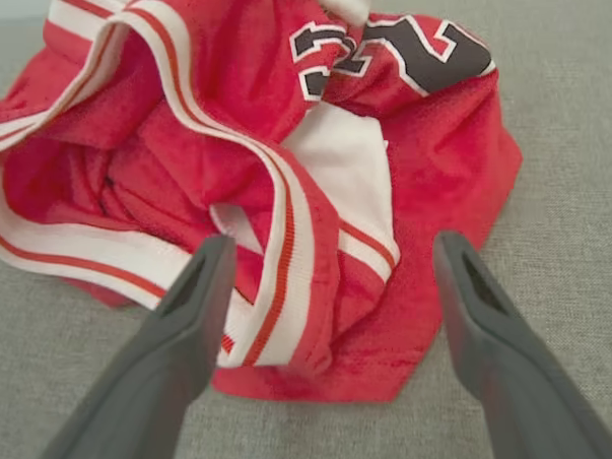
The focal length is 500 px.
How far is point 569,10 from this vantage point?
12.87 inches

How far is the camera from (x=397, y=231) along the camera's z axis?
0.623 feet

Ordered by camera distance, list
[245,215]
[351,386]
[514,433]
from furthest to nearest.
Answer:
[245,215]
[351,386]
[514,433]

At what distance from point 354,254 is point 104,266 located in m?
0.095

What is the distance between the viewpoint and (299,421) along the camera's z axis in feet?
0.553

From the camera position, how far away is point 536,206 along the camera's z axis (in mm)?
203

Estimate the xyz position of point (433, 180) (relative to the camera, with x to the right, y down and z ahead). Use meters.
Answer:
(0.052, -0.020, 0.196)

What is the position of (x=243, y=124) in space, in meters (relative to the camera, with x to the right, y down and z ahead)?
(-0.022, -0.037, 0.179)

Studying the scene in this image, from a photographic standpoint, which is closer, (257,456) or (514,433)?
(514,433)

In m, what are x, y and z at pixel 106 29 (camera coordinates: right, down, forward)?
(-0.063, -0.064, 0.165)

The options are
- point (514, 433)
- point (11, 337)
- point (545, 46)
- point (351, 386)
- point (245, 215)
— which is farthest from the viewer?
point (545, 46)

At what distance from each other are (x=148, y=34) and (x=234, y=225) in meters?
0.069

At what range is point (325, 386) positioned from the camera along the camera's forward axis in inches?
6.54

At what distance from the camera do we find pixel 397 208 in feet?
0.636

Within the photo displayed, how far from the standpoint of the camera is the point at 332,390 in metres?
0.165

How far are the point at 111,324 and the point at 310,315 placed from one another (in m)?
0.098

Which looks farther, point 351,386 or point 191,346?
point 351,386

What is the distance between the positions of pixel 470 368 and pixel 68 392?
164mm

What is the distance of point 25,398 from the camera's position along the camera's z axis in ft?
0.639

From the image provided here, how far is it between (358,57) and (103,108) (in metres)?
0.101

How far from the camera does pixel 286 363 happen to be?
155 millimetres

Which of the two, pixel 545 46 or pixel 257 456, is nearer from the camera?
pixel 257 456

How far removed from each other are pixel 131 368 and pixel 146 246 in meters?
0.119
